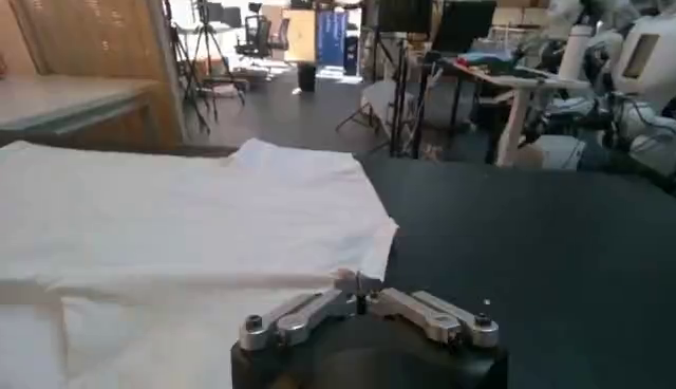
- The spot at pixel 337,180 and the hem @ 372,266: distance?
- 7.6 inches
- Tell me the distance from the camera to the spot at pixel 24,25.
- 50.1 inches
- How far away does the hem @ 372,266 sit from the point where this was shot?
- 12.6 inches
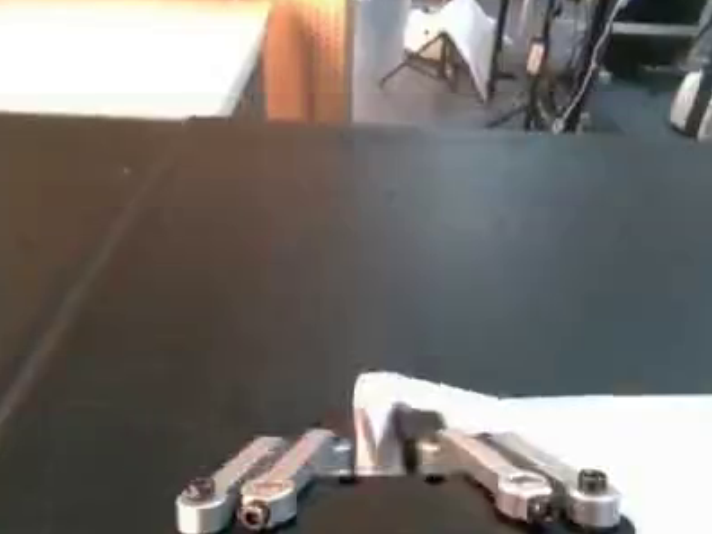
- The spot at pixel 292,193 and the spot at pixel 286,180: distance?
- 0.8 inches
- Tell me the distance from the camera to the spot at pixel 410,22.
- 152.0 inches
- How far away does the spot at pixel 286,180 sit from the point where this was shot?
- 17.4 inches
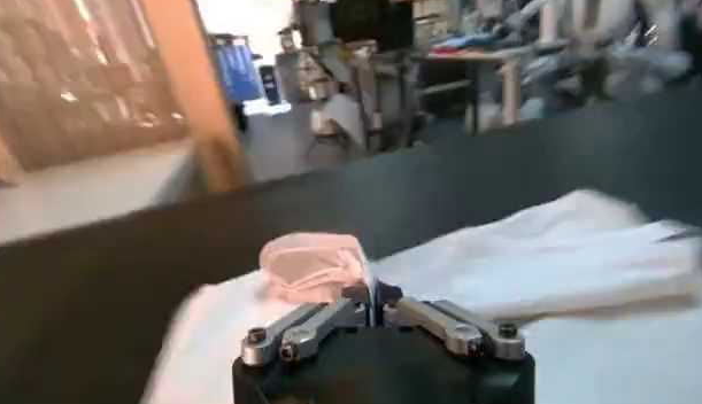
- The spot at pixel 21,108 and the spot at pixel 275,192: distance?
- 43.3 inches
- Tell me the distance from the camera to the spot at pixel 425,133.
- 144.9 inches
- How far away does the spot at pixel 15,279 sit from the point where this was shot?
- 19.2 inches
